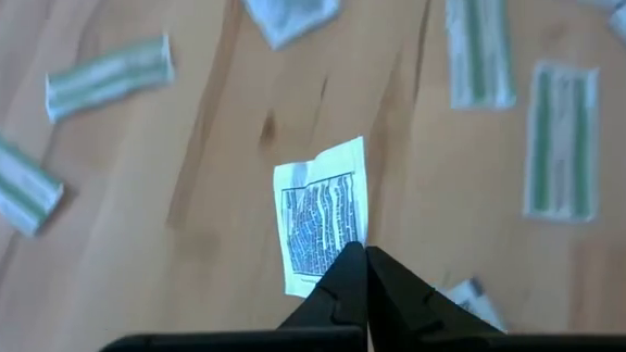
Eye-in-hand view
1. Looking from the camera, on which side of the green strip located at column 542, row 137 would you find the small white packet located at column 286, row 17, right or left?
Left.
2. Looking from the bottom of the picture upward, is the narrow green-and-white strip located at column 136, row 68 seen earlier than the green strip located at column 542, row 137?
No.
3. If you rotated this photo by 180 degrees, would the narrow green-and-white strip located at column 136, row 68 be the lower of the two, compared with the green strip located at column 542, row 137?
Yes.
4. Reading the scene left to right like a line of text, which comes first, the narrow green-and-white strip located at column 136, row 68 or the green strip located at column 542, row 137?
The narrow green-and-white strip.
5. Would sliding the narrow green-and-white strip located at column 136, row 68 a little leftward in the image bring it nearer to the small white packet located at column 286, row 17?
No.
